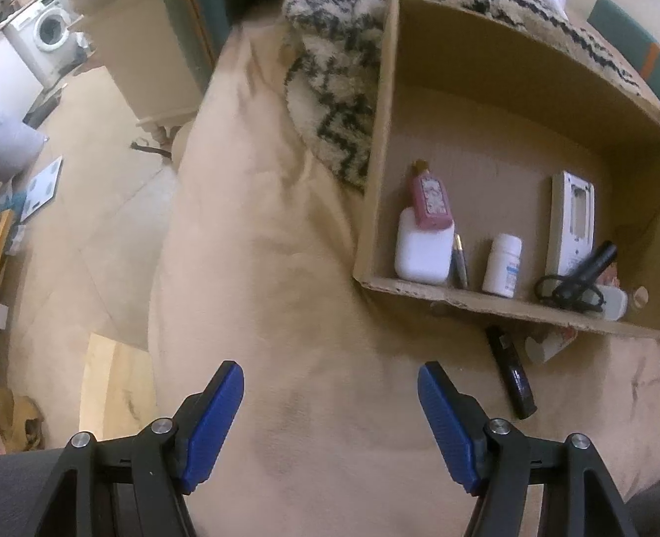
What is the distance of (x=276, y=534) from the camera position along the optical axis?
155 millimetres

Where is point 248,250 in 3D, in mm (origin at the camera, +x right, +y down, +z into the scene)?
(-64, -15, 233)

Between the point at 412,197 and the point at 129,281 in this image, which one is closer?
the point at 412,197

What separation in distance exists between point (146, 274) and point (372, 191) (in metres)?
0.81

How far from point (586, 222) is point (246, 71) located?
409 mm

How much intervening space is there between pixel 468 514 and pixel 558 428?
107mm

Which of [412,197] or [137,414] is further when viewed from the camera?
[137,414]

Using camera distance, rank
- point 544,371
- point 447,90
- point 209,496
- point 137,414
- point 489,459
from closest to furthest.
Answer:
point 489,459, point 209,496, point 544,371, point 447,90, point 137,414

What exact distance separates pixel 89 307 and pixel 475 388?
979 millimetres

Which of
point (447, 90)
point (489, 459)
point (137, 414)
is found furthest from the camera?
point (137, 414)

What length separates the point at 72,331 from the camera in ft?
2.22

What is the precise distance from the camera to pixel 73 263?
2.444ft

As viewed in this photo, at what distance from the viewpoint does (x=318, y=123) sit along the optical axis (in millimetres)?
241

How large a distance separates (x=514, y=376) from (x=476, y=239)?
11.4 centimetres

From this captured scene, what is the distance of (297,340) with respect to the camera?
0.685 feet

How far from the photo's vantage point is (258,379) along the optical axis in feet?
0.65

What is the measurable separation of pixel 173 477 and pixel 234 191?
0.24 metres

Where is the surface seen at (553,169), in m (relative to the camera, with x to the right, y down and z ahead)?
(0.213, -0.098, 0.223)

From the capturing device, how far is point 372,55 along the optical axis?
223mm

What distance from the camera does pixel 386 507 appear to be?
0.17 metres

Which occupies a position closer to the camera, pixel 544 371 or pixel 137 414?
pixel 544 371

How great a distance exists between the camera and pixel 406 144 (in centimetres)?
23.1

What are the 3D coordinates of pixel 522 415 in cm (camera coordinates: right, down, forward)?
(15.2, 11.3, 18.3)
